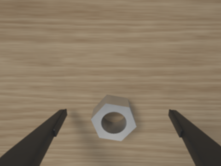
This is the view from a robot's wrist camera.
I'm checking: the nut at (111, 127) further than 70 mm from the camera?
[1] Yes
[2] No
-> [1]
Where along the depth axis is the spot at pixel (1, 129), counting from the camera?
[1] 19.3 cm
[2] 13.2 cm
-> [1]
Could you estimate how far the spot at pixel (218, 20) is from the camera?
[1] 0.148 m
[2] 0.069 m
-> [1]
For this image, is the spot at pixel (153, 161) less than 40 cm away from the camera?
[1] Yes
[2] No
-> [1]
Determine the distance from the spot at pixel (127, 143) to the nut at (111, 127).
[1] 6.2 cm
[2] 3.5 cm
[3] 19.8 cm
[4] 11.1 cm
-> [2]
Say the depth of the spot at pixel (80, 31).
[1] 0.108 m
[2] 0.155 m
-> [2]
